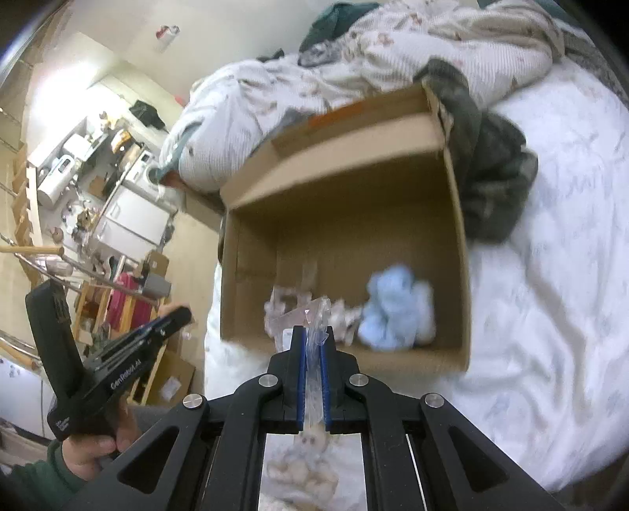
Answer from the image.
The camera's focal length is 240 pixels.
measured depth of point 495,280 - 0.222 meters.
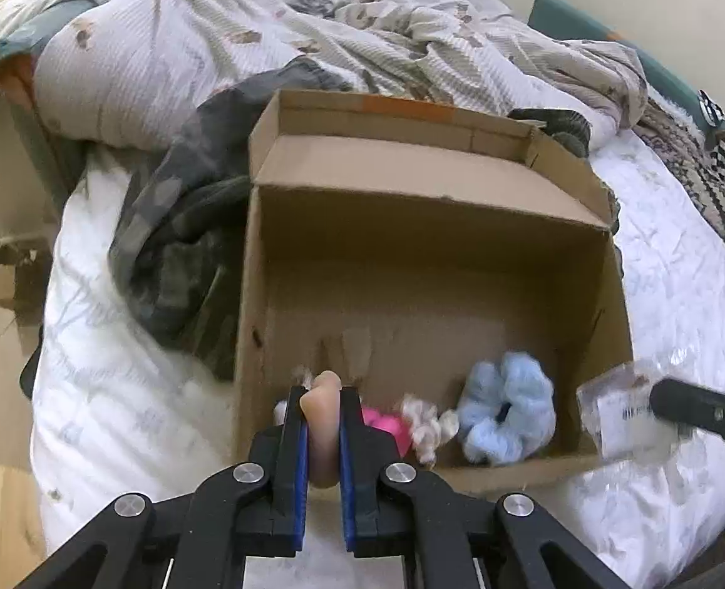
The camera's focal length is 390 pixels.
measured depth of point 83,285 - 0.312 meters.
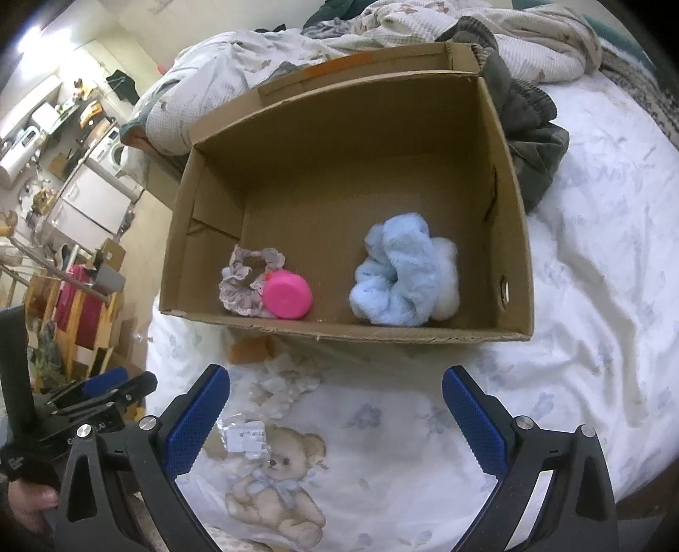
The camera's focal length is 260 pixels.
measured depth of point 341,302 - 0.241 meters.
